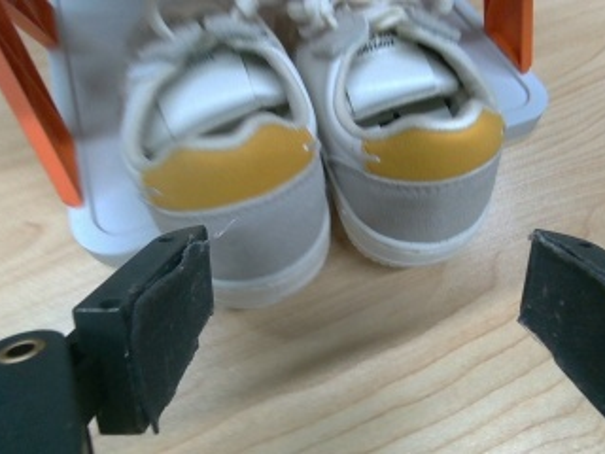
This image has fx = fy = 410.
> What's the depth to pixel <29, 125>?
Estimated at 16.6 centimetres.
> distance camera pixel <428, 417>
Roughly 14.9 centimetres from the viewpoint.
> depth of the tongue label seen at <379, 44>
Around 15.1 centimetres.
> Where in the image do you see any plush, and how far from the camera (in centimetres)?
I don't see the plush anywhere in the frame.
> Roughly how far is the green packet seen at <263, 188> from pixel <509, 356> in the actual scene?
I don't see a green packet.
